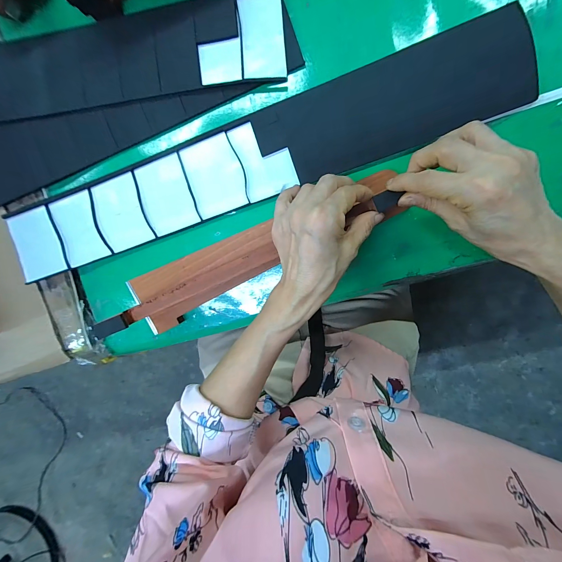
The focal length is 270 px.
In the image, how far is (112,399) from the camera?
1.275m

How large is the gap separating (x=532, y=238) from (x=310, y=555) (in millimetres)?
241

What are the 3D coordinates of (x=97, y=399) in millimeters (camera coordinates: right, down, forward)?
(-844, 543, 1273)

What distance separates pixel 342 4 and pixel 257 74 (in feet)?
0.388

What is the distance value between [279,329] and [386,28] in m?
0.339

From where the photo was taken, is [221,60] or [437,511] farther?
[221,60]

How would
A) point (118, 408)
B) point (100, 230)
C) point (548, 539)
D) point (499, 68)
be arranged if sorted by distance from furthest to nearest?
point (118, 408) → point (100, 230) → point (499, 68) → point (548, 539)

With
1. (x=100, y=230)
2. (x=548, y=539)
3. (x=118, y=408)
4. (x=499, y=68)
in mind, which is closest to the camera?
(x=548, y=539)

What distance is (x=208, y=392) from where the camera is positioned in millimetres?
238

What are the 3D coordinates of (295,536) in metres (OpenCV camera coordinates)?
(0.008, 0.136, 0.147)

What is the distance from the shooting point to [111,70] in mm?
313

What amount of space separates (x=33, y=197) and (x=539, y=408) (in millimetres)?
1504

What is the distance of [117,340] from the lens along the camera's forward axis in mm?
379

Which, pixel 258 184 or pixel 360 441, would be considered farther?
pixel 258 184

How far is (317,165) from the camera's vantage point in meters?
0.304

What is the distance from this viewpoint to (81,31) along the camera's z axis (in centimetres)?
32.5

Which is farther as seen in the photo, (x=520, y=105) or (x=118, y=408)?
(x=118, y=408)

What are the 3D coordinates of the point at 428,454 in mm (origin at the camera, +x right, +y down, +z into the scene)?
(91, 106, 167)

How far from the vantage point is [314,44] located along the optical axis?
28.8cm

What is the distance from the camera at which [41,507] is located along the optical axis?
138.0 centimetres

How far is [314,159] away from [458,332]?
37.84 inches

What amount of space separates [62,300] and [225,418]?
1.022 ft

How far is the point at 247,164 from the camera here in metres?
0.312
